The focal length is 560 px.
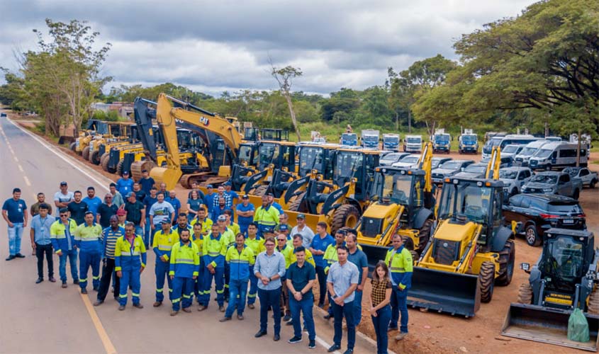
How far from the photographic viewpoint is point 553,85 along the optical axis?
2548cm

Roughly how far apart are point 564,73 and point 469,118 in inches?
179

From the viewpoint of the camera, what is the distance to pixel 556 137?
4728 centimetres

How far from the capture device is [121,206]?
41.4 ft

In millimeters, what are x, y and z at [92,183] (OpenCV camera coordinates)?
(-9670, 315, 26234)

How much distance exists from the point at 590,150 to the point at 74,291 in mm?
61236

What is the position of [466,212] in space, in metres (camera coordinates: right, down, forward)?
(3.68, 0.77, 12.36)

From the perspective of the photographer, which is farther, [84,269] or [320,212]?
[320,212]

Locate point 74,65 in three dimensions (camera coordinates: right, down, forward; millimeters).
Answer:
(-20411, -10109, 50844)

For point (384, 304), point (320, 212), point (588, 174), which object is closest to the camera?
point (384, 304)

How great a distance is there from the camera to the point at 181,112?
74.0 feet

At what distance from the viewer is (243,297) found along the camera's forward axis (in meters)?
9.60

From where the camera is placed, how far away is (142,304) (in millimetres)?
10242

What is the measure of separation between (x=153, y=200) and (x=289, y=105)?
46859 mm

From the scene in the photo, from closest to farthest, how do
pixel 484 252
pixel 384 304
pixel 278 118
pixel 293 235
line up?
pixel 384 304
pixel 293 235
pixel 484 252
pixel 278 118

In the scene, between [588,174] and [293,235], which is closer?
[293,235]

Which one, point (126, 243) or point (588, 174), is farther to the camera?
point (588, 174)

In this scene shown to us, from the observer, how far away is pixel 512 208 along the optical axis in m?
18.9

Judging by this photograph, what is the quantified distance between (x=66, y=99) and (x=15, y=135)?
439 inches

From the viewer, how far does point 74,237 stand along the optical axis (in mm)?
10805

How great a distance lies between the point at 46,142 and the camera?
54.9 metres

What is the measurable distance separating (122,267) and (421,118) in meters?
22.1

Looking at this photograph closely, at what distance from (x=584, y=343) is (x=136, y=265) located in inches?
303
